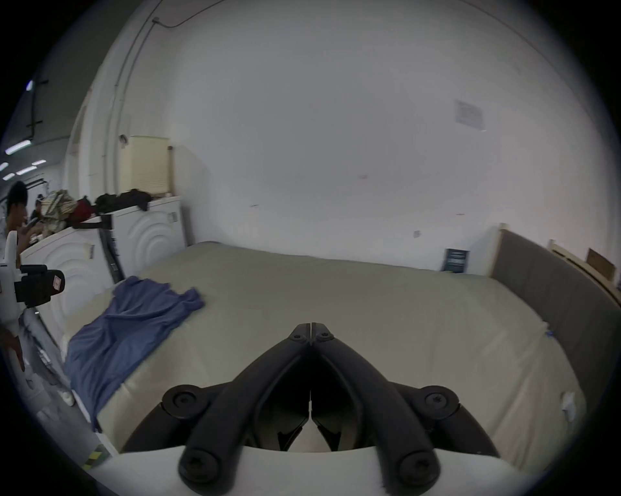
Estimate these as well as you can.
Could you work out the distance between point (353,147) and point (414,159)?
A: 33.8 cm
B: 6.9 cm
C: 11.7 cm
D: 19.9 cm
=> A
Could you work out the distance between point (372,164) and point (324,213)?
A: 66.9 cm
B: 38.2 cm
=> B
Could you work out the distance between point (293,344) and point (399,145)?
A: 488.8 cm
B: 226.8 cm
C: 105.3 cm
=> C
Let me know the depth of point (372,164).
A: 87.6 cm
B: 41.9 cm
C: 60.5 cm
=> A
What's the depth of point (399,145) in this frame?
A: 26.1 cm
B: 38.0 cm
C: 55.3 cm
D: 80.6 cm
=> D
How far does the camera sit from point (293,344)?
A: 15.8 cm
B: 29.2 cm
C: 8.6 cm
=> C
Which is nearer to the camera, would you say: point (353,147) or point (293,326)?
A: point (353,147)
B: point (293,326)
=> B
